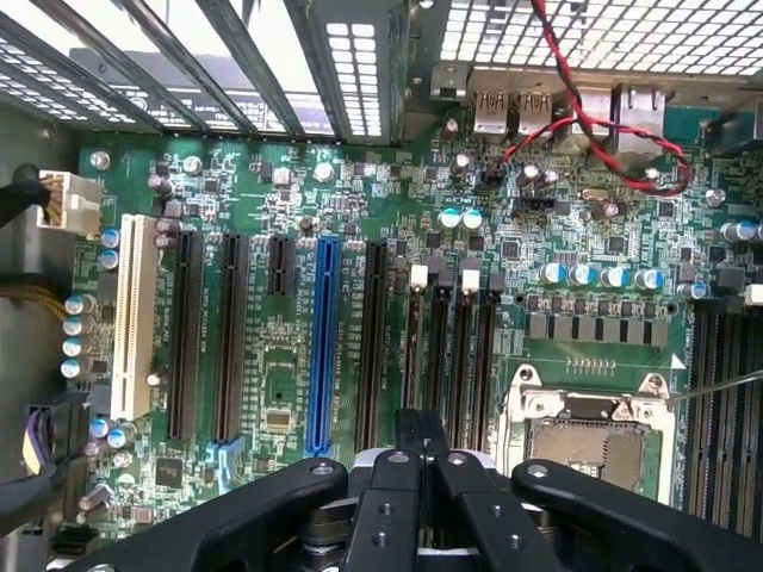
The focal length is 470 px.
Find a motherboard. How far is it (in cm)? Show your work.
Pixel: (295, 292)
Edge pixels: (90, 337), (690, 306)
Span in the image = √((690 - 90)² + (337 - 306)²) = 601 px
True span ≈ 26.4 cm
Depth = focal length × true span / span in the image = 470 × 26.4 / 601 = 20.6 cm
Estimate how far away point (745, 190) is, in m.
0.203
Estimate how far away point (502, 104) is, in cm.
18.8
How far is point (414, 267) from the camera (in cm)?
18.8
